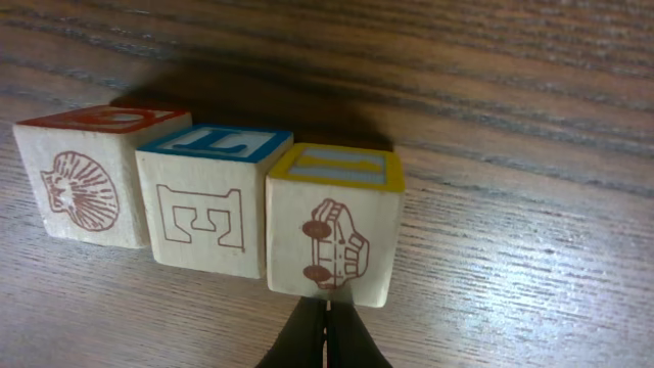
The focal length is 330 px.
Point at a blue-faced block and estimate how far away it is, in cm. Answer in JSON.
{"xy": [205, 165], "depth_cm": 7.2}
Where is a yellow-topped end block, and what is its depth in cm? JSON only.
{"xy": [334, 185], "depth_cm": 7.0}
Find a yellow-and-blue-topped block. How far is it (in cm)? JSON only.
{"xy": [321, 164], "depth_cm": 8.1}
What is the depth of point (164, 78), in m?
0.10
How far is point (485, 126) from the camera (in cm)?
8.9
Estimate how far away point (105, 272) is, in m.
0.13
